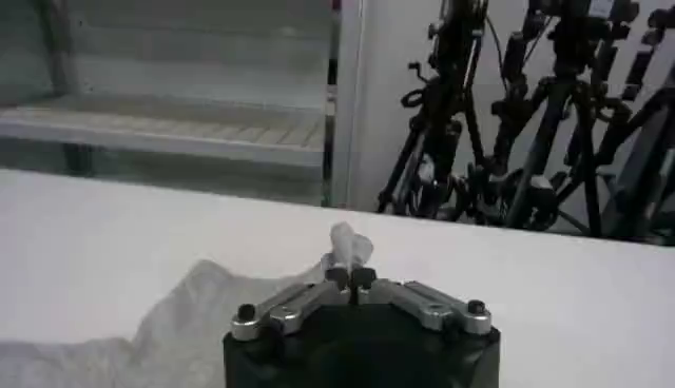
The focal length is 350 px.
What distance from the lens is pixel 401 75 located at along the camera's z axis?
3.616 feet

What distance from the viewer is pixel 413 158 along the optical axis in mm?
841

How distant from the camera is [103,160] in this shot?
4.004 ft

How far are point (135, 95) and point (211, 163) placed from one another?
12.90 inches

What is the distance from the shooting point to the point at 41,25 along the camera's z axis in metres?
1.046

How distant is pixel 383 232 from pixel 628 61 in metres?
1.058

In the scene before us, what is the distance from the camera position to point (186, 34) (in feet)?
3.444

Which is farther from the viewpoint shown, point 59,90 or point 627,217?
point 59,90

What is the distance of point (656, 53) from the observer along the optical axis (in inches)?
34.92

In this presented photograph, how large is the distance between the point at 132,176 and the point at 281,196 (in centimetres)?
54.2

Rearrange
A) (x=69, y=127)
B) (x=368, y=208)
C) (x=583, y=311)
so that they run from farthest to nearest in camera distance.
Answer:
(x=368, y=208) → (x=69, y=127) → (x=583, y=311)

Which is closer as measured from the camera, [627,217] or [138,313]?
[138,313]

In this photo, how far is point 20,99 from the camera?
1.005 m

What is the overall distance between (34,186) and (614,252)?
62.2cm

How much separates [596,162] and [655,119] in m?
0.162

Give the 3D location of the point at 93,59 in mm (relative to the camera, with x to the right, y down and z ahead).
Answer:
(-799, -453, 1110)

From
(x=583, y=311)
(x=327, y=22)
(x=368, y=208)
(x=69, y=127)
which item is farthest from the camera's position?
(x=368, y=208)

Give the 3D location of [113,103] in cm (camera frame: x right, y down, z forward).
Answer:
(-68.0, -28.8, 103.0)

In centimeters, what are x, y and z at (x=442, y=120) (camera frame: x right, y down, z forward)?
(21.1, -16.8, 73.3)

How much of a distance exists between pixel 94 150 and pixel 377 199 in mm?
1012

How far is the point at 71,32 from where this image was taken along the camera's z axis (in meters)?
1.083

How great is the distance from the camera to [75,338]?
0.689 ft

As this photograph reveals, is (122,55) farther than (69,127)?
Yes
